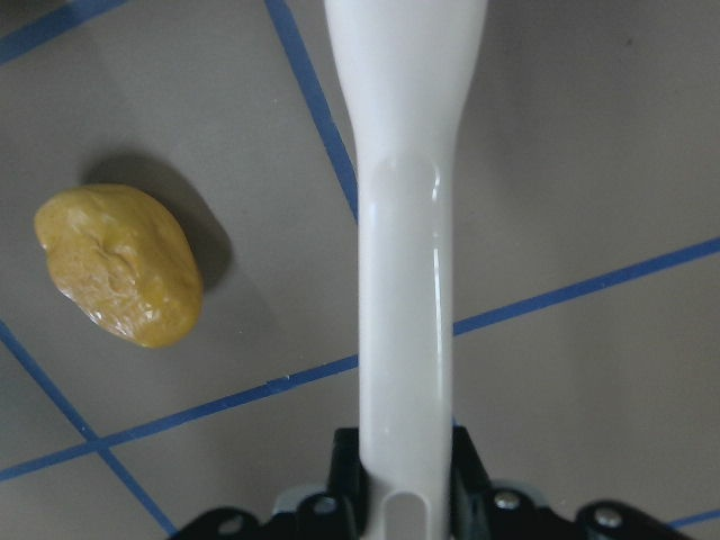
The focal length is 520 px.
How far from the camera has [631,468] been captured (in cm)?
38.3

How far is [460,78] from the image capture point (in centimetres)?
11.7

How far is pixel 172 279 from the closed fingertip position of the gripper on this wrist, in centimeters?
15.7

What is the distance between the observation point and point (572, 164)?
0.280m

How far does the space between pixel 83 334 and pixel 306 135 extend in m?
0.191

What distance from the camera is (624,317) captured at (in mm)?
326

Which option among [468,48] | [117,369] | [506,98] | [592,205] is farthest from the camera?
[117,369]

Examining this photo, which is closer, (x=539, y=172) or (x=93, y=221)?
(x=93, y=221)

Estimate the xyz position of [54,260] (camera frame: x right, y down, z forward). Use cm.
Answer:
(-14.8, -0.3, 24.6)

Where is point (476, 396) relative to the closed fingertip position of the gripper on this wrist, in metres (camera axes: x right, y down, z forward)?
(0.063, 0.027, 0.190)

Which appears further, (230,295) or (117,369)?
(117,369)

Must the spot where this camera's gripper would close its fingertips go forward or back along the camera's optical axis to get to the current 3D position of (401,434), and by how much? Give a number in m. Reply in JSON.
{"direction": "back", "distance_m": 0.036}

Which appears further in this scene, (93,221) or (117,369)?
(117,369)

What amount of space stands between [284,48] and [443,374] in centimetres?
19.2

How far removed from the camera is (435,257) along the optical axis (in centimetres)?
12.0

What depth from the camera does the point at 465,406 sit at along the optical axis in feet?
1.159

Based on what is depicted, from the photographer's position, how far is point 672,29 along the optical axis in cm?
25.0

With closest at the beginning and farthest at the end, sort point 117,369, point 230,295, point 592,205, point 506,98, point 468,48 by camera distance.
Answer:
point 468,48 < point 506,98 < point 592,205 < point 230,295 < point 117,369

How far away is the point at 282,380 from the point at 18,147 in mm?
201

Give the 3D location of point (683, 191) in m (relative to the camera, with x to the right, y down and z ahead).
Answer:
(0.176, -0.042, 0.288)

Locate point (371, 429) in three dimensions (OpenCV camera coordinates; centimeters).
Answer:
(0.1, 3.9, 12.5)

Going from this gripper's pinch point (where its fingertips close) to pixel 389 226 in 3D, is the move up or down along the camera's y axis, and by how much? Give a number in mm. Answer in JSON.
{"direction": "up", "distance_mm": 69}

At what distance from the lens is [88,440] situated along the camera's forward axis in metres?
0.367

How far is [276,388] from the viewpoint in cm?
34.8

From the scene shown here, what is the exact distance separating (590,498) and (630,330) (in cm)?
15.3

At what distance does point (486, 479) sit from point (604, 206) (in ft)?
0.703

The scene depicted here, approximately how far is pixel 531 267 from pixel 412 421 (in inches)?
8.13
